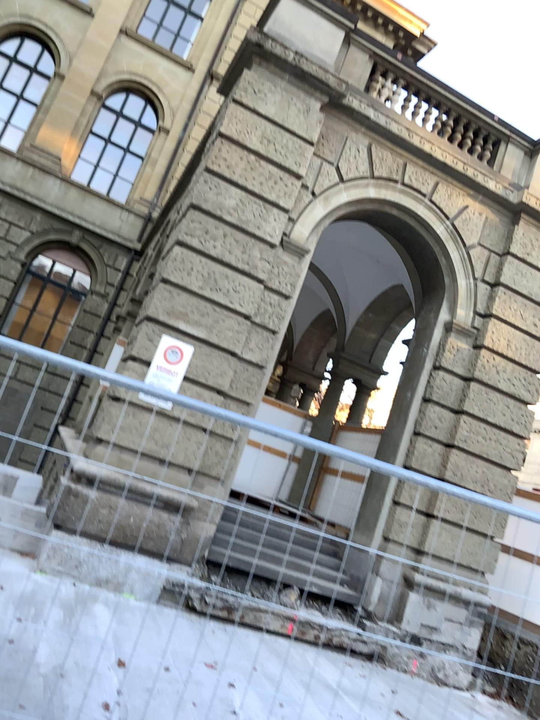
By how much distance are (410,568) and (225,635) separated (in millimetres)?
734

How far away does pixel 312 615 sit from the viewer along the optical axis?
220 centimetres

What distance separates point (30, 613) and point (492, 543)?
173 centimetres

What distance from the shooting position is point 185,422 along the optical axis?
2260 millimetres

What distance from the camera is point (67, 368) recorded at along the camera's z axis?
7.28 ft

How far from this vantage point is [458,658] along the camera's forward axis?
2252 mm

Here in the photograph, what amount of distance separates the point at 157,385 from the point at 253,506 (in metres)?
0.58

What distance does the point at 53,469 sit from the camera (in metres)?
2.17

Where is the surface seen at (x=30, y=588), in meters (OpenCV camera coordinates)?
(-0.82, 0.81, 2.07)

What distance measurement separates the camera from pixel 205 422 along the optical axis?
2.26 m

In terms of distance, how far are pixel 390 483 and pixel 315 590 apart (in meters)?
0.49

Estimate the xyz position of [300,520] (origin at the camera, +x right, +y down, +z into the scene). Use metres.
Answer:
(0.12, 0.64, 2.28)

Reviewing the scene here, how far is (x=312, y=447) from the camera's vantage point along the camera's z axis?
2.26 meters

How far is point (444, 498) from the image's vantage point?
92.2 inches

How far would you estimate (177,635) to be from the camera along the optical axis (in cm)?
217

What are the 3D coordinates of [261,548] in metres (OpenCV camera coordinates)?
(-0.03, 0.73, 2.22)
